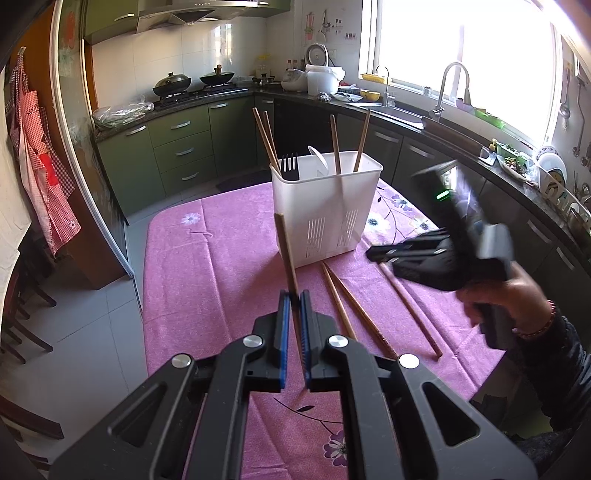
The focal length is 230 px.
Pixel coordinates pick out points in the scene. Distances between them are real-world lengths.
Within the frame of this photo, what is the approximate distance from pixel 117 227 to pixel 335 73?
1.77 m

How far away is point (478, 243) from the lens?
143 millimetres

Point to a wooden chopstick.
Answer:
[285, 251]

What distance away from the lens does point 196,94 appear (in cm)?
145.0

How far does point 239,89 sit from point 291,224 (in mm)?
1835

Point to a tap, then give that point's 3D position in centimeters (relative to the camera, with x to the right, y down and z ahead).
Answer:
(441, 92), at (81.3, -81.9, 83.6)

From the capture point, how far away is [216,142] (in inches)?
64.48

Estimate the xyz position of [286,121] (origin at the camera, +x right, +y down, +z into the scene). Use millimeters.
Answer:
(-47, -841, 1424)

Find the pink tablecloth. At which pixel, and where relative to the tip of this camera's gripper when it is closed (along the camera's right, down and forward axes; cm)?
(207, 266), offset (-14.1, 0.5, 22.7)

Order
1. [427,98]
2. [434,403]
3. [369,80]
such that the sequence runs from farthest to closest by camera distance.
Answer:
[369,80] → [427,98] → [434,403]

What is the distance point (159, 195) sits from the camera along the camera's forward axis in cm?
158.7

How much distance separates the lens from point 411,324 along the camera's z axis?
0.28 metres

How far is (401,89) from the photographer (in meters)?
1.16

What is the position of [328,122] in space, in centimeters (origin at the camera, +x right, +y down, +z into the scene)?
(20.2, -67.0, 113.9)

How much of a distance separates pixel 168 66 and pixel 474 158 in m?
2.29

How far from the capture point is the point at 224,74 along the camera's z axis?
1415 millimetres

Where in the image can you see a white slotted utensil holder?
(327, 207)

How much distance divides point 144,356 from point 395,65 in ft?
7.92

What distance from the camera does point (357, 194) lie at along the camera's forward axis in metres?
0.29

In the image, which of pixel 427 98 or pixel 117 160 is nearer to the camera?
pixel 427 98
